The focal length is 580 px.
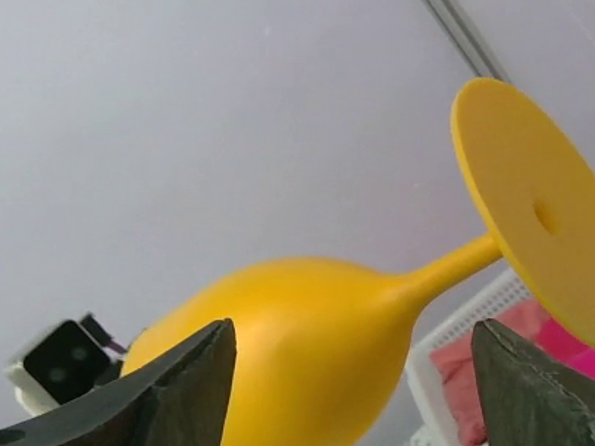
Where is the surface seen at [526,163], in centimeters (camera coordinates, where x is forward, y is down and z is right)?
(14.3, -1.5, 5.9)

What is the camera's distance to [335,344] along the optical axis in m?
0.169

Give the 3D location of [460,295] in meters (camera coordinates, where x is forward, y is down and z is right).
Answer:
(0.908, 0.118, 0.264)

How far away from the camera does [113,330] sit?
0.808 m

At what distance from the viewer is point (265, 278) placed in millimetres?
193

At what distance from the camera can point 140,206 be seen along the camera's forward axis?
0.788 metres

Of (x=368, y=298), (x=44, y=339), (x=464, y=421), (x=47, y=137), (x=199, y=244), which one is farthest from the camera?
(x=199, y=244)

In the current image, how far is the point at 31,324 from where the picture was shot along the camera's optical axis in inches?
30.93

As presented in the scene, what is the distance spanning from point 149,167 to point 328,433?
2.132 feet

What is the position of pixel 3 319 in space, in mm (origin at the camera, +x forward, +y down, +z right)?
(778, 126, -379)

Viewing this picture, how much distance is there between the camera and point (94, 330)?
36.1 cm

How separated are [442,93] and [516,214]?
760 millimetres

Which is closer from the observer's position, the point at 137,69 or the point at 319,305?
the point at 319,305

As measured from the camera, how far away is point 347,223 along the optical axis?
33.52 inches

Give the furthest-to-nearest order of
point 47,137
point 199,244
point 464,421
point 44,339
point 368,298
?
point 199,244 > point 47,137 > point 464,421 > point 44,339 > point 368,298

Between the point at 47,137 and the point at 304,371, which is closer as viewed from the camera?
the point at 304,371

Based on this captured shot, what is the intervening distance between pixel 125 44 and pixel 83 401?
726 millimetres

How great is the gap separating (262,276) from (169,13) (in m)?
0.645

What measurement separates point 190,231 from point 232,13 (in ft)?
0.956

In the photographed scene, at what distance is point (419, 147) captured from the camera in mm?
854

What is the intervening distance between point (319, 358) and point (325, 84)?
68.3cm

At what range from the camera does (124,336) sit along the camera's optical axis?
0.812 m

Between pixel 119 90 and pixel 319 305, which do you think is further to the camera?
pixel 119 90
